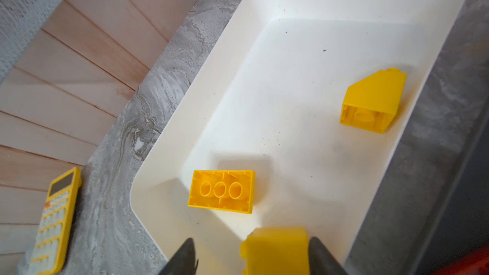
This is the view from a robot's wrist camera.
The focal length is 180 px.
<question>Are you pointing at the yellow lego @ 370,104 closely enough that the miss is under 40mm?</question>
<answer>No.</answer>
<question>Give the along-axis distance from the fingertip plane to the yellow lego @ 370,104. Tell me briefly.</question>
<answer>54mm or so.</answer>
<question>What's the left-right separation from the fingertips to the white tray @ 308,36? Answer in a sentence.</question>
<answer>I'd say 66mm to the right.</answer>
<question>What depth would a depth sensor at the camera report for the white tray? Answer in a sentence.</question>
<answer>I'd estimate 201mm.</answer>
